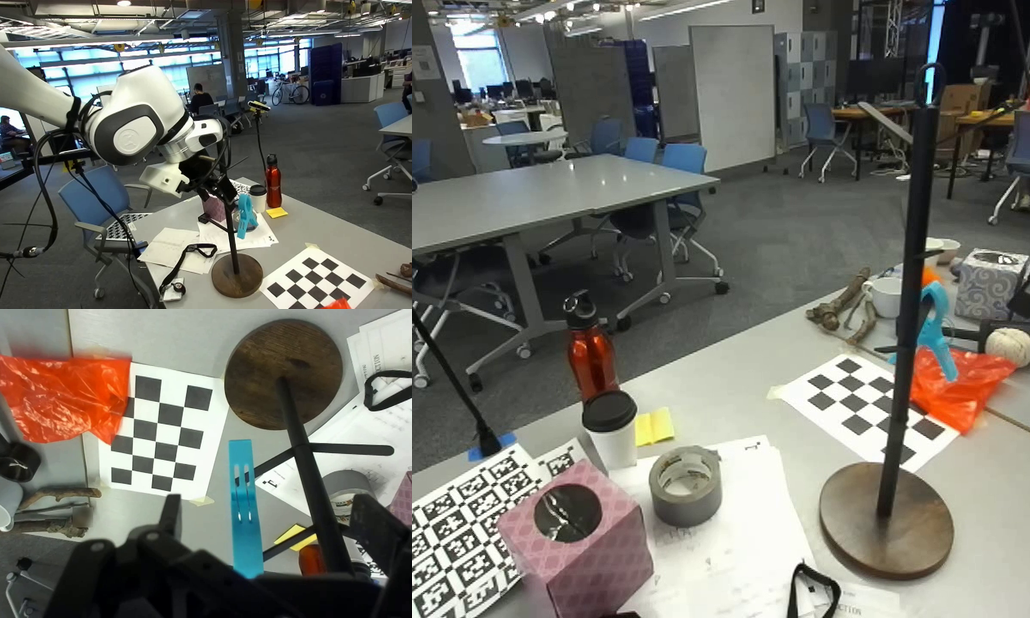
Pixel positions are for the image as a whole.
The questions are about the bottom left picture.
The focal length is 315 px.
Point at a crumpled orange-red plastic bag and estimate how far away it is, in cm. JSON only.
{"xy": [61, 399], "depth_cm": 49.3}
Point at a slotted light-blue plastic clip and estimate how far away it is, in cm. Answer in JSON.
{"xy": [247, 540], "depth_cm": 24.5}
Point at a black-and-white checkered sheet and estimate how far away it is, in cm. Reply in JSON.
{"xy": [166, 433], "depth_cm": 55.1}
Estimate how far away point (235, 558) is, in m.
0.24
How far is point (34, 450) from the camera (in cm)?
58.8
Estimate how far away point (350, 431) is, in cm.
51.8
